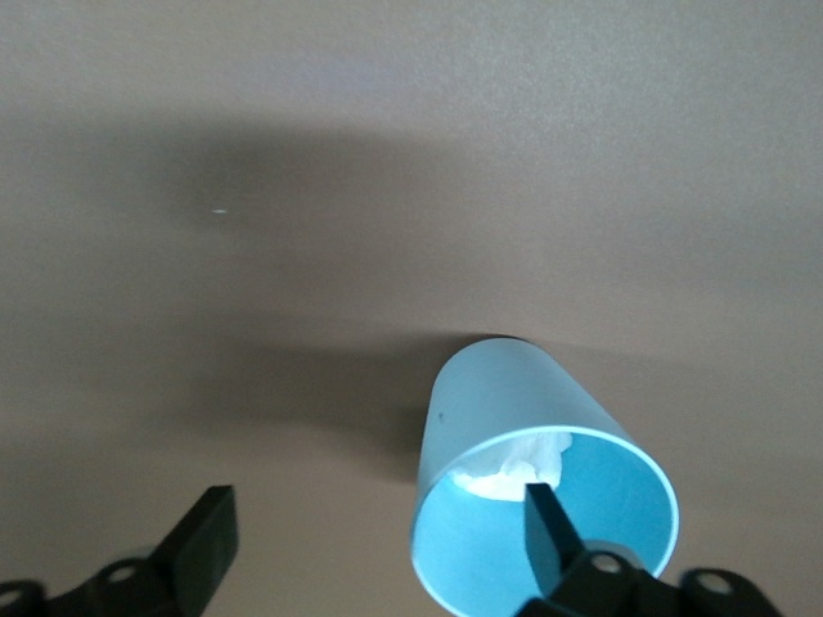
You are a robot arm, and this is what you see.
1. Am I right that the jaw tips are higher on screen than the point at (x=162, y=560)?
Yes.
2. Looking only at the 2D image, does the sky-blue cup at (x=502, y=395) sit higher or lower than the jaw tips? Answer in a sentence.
The sky-blue cup at (x=502, y=395) is higher in the 2D image.
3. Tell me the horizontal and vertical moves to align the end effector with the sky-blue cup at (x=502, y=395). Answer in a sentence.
Jog 1.5 inches right and 1.4 inches up.
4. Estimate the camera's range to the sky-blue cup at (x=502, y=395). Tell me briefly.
Looks like 5.9 inches.
